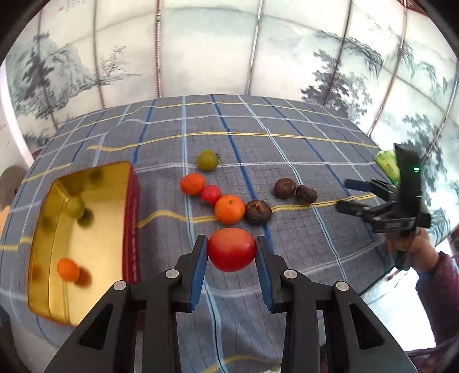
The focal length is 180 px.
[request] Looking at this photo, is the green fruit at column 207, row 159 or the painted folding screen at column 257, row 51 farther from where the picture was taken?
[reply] the painted folding screen
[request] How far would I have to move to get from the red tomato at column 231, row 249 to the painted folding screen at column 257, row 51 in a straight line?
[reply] around 100.1 cm
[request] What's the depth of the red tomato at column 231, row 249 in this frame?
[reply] around 10.7 cm
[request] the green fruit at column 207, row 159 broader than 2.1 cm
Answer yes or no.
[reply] yes
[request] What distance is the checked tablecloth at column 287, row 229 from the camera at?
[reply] around 24.6 cm
